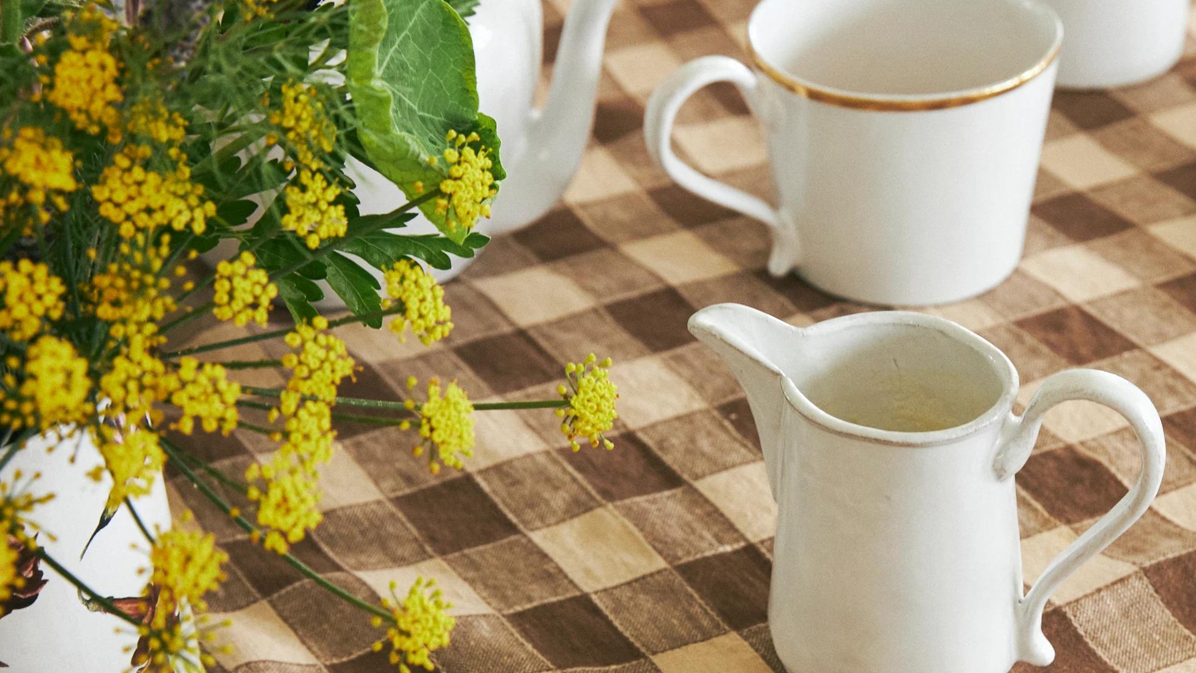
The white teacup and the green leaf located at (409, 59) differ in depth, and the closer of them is the green leaf.
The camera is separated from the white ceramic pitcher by 61 centimetres.
